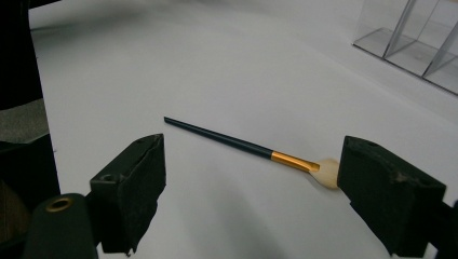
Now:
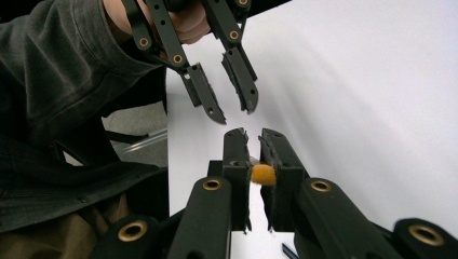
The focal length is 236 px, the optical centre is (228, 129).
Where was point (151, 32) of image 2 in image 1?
out of view
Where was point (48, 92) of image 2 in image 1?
out of view
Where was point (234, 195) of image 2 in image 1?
on the gripper
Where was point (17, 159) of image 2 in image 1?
out of view
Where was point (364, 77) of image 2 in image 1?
[221, 15]
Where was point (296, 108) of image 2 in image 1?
[171, 39]
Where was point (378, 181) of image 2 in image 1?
[232, 69]
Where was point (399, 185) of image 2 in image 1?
[245, 68]
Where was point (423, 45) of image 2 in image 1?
out of view
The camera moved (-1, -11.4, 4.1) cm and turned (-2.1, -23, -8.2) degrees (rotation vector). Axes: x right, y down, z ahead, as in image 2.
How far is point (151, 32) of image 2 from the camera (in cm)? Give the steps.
In image 1: out of view, so can't triangulate
Depth by eye ~ 16.3 cm
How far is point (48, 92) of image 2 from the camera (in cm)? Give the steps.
In image 1: out of view, so can't triangulate
Depth by eye ~ 29.2 cm
